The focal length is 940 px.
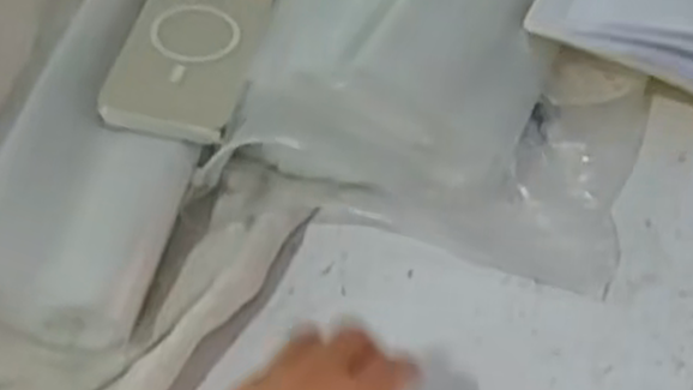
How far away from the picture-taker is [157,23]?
0.587 metres

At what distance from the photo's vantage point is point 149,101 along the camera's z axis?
548 mm

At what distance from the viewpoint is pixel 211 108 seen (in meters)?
0.552

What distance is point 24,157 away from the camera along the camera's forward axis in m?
0.509

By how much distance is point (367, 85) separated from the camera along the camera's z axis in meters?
0.526

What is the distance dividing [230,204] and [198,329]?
0.103 m

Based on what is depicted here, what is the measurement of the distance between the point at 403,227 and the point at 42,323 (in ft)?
0.653

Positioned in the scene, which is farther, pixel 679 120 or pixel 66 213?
pixel 679 120

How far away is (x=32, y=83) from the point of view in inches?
21.41

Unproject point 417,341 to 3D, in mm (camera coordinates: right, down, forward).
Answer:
(37, 77, 491)

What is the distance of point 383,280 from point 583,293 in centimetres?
11.0

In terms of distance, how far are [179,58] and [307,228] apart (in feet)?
0.414

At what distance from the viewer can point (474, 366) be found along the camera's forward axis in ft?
1.556

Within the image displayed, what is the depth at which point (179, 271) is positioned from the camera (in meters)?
0.525

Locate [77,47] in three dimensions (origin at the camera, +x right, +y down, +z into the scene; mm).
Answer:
(-156, -85, 563)

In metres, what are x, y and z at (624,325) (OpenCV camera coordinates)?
(0.144, 0.068, 0.480)

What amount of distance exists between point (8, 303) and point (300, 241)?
159 mm

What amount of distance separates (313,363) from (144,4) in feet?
1.051

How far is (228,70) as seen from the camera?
1.860 ft

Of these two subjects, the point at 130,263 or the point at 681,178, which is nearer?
the point at 130,263
